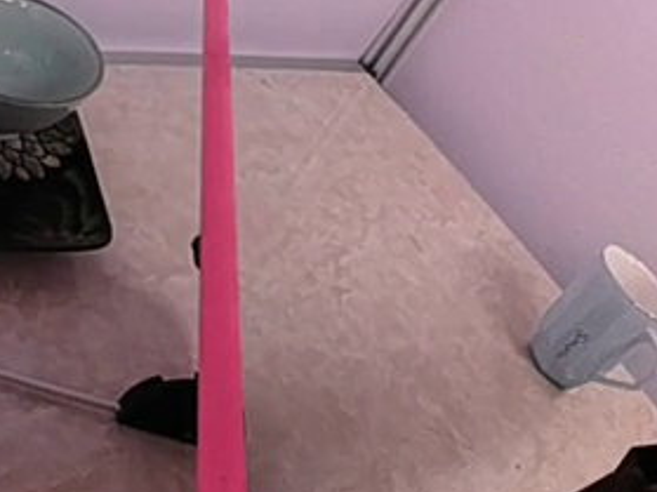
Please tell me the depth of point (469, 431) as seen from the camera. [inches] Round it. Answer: That's 23 in.
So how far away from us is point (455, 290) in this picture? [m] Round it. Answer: 0.72 m.
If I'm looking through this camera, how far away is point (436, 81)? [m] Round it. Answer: Depth: 0.99 m.
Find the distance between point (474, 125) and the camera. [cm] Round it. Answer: Depth: 97 cm.
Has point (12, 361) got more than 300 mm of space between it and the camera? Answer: yes
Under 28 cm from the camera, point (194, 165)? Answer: no
